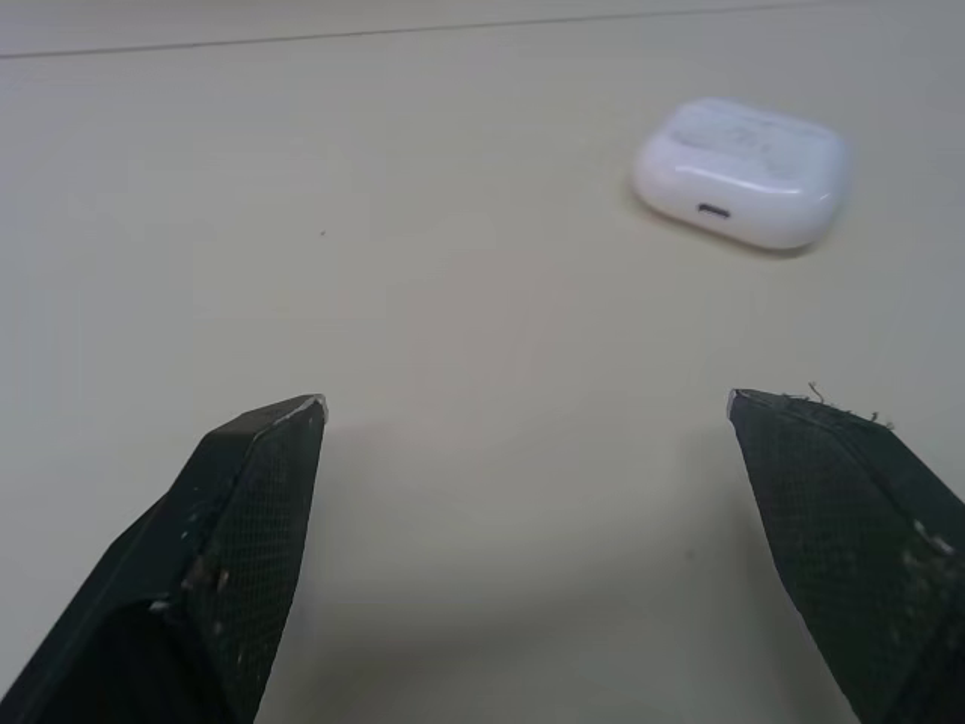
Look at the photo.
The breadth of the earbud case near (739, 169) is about 5.2 cm.
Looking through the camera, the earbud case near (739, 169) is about 14.6 cm away.
